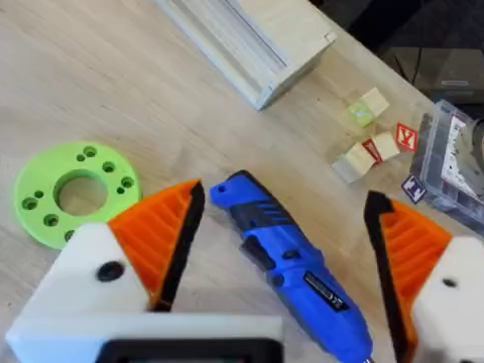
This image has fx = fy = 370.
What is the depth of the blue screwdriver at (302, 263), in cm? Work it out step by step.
True size ~ 5.3 cm
Endpoints: (273, 286), (320, 250)
Apparent size = sqrt((320 - 273)**2 + (286 - 250)**2) = 59 px
Depth = focal length * true size / apparent size = 370 * 5.3 / 59 = 33.2 cm
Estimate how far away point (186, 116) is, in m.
0.363
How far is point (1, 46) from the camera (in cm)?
31.5
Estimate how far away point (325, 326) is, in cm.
31.4
